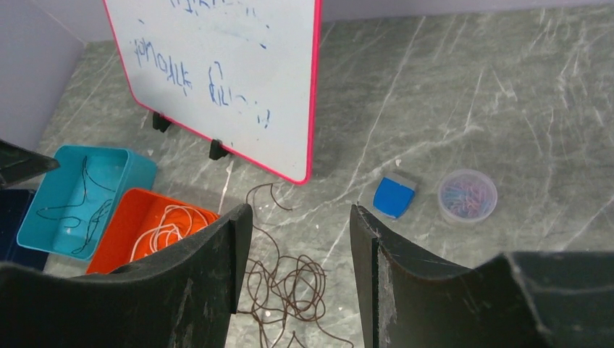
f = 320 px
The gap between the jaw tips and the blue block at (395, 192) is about 0.271 meters.
